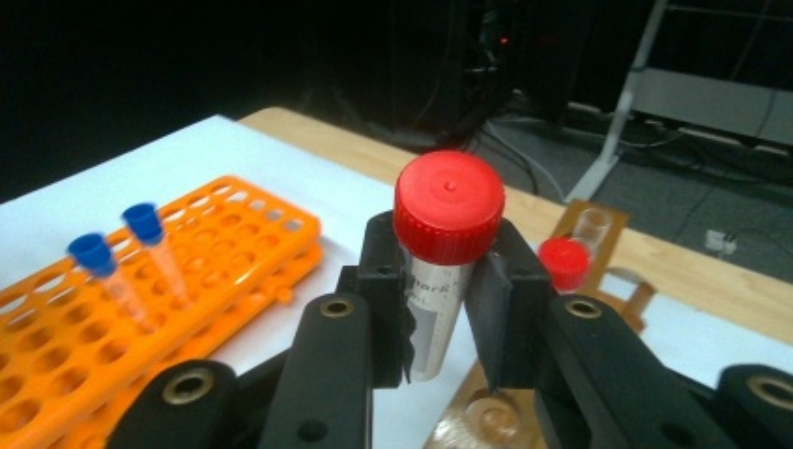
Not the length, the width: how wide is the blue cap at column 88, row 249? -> 1.4 cm.
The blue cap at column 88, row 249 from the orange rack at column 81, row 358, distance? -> 7.2 cm.
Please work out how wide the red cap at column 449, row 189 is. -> 1.7 cm.
